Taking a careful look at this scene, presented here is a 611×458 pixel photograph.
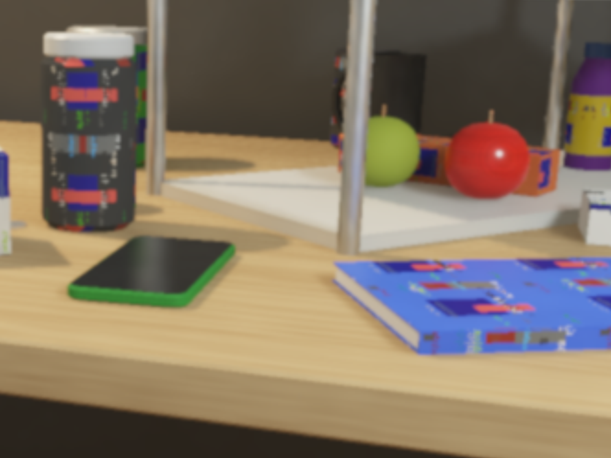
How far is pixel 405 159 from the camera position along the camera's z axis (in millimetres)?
981

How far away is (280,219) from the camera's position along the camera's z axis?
862mm

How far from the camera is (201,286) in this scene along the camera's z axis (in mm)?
681

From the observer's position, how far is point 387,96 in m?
1.218

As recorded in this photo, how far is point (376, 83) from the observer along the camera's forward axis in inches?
48.04

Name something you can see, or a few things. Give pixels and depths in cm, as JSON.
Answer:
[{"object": "jar", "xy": [89, 131], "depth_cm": 81.2}, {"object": "book", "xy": [564, 306], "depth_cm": 64.6}]

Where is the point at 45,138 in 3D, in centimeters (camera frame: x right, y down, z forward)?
(-18.6, -6.5, 82.6)

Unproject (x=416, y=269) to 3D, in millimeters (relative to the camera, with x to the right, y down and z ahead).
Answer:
(67, 25, 715)

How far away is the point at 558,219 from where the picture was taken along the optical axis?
935mm

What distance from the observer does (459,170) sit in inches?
37.24

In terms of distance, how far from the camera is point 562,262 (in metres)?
0.753
